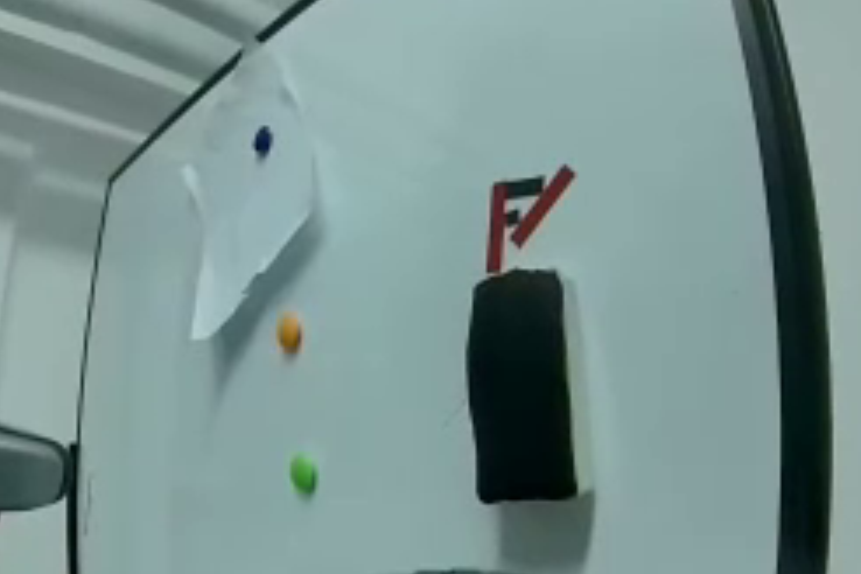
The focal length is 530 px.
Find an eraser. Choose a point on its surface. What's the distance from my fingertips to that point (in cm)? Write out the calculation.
Where the fingertips would meet: at (413, 554), depth ≈ 10.7 cm
Eraser: at (523, 390), depth ≈ 24.7 cm
Ahead = object depth − fingertip depth = 24.7 − 10.7 = 14.0 cm
Right of the fingertips ≈ 4.3 cm
Down from the fingertips ≈ -1.3 cm
Total distance = √(ahead² + right² + down²) = √(14.0² + 4.3² + (-1.3)²) = 14.7 cm
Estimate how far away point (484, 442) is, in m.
0.26
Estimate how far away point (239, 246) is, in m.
0.52
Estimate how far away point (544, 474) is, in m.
0.23
